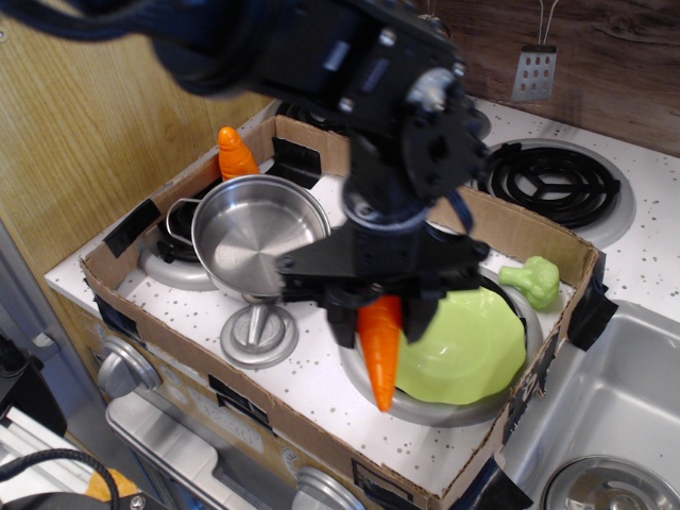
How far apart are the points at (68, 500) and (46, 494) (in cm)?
1.1
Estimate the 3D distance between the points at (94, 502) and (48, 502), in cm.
2.0
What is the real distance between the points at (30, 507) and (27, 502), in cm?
0.3
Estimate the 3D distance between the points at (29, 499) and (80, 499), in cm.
2.2
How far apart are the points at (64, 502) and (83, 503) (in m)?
0.008
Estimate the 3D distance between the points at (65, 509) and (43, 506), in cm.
1.0
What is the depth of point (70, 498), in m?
0.273
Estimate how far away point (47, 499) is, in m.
0.273
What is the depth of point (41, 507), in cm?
27.1
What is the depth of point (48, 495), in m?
0.275
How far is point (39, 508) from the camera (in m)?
0.271
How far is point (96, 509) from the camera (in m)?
0.269
